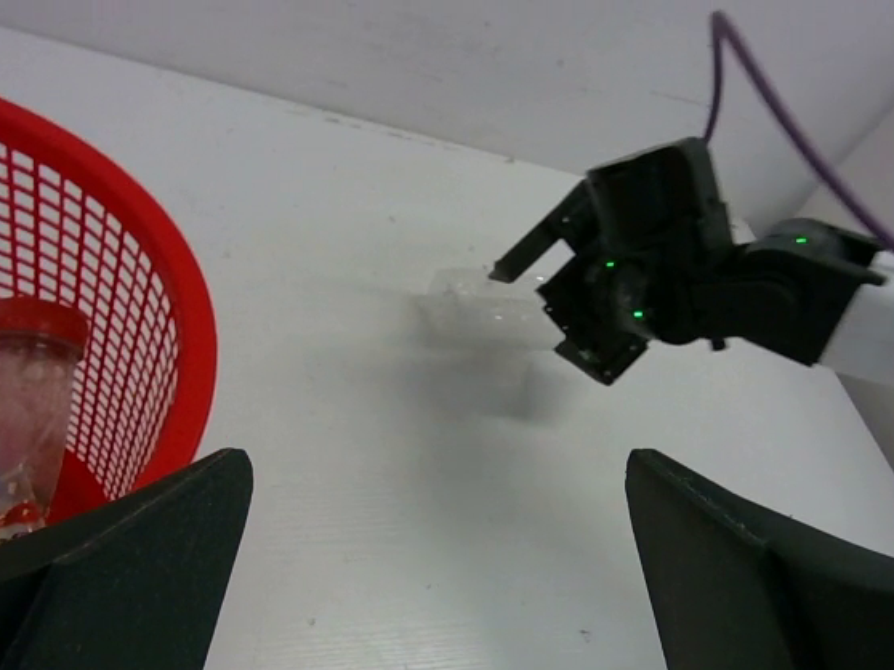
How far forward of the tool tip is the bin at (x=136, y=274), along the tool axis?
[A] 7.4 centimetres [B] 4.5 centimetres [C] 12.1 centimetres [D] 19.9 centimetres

C

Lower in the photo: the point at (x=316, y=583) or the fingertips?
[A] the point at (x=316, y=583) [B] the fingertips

A

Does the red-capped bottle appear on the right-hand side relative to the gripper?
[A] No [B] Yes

A

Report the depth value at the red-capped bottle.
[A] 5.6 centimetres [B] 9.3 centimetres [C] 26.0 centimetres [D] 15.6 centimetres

C

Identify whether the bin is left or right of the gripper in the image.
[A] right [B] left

B

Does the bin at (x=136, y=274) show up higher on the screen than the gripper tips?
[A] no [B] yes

B

